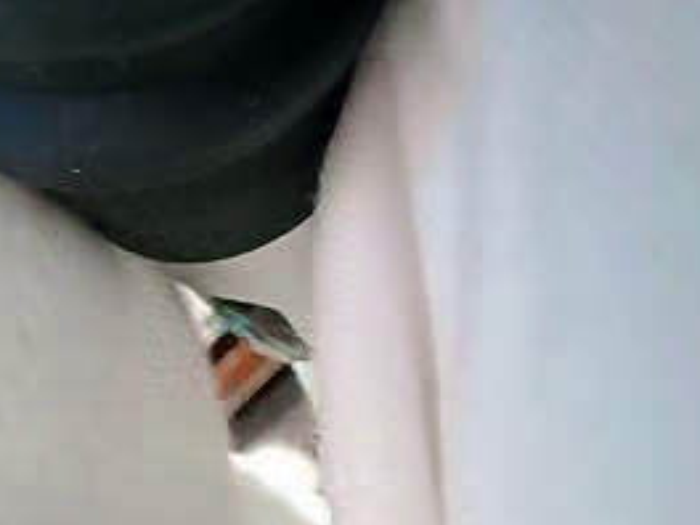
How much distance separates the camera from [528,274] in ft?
0.251

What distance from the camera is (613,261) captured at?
75mm

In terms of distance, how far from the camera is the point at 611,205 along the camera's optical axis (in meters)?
0.077

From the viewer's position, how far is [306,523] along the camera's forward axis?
0.097 m

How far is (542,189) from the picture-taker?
0.080 m

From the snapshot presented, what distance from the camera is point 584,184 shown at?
7.8cm

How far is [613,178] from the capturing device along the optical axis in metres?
0.077

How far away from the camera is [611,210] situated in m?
0.076

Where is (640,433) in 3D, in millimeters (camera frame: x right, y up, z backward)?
(27, -16, -75)

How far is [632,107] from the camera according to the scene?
0.252 ft
